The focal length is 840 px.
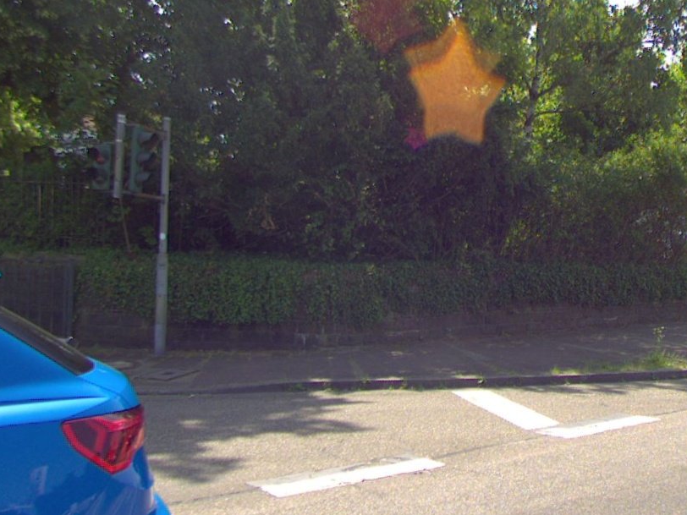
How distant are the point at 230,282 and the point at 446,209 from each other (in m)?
4.15

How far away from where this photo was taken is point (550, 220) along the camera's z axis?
1698 cm

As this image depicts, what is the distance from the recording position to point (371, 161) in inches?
543

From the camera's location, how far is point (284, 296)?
13.5 m

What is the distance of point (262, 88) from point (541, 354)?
19.2 ft

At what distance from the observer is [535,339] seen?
14.8 m

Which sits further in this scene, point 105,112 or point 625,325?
point 625,325

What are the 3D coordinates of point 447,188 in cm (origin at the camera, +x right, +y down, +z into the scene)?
(186, -117, 1470)

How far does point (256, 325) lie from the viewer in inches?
536

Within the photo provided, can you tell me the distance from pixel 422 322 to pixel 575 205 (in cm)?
480

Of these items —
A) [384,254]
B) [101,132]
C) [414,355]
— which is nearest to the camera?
[414,355]

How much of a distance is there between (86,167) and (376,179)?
210 inches

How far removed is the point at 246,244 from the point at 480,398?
6.82 m

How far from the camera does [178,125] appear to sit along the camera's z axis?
1341cm

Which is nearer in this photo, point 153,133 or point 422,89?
point 153,133

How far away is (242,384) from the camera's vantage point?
10.5 m

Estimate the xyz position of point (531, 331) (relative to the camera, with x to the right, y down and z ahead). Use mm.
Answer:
(3674, 1382, 16076)

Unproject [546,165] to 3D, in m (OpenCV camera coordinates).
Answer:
(4.09, -1.78, 16.51)

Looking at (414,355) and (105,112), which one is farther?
(105,112)

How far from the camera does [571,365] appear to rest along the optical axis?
1151 centimetres

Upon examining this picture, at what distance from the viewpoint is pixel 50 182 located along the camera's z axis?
15020 millimetres

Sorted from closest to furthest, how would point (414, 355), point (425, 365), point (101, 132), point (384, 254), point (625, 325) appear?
point (425, 365) < point (414, 355) < point (101, 132) < point (384, 254) < point (625, 325)

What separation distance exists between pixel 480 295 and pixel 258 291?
4.25m
